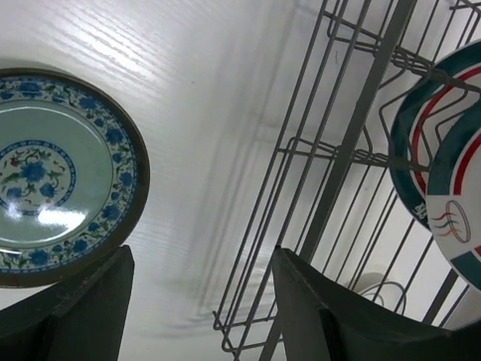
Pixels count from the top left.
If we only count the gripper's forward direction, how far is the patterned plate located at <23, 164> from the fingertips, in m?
0.101 m

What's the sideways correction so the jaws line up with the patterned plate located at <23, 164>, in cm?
11.9 cm left

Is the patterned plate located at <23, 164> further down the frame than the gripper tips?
nope

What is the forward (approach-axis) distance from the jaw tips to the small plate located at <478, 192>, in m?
0.135 m

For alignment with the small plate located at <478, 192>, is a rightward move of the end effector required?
yep

